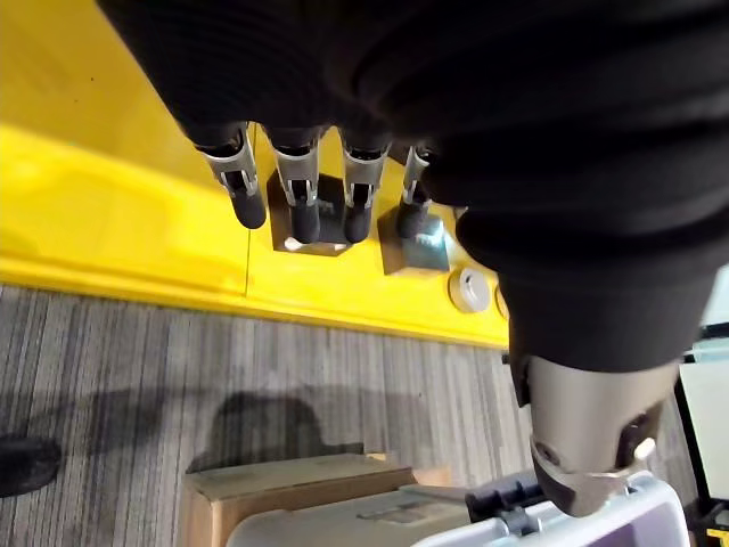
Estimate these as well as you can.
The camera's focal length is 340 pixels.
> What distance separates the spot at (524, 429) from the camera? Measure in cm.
roughly 103.6 cm
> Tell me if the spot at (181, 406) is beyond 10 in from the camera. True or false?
true
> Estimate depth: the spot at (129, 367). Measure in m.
roughly 0.530 m
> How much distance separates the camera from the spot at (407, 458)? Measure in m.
roughly 0.766 m
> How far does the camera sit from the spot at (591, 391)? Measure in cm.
roughly 6.6 cm
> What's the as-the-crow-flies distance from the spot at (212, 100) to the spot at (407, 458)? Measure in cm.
roughly 81.9 cm
